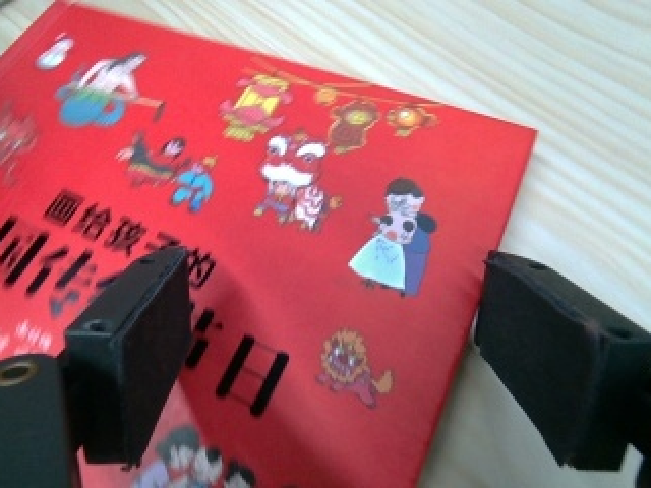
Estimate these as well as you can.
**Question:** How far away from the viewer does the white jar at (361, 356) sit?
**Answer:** no white jar visible

**Question:** Does the surface at (582, 442) or the book at (267, 204) sit farther from the camera?
**Answer:** the book at (267, 204)

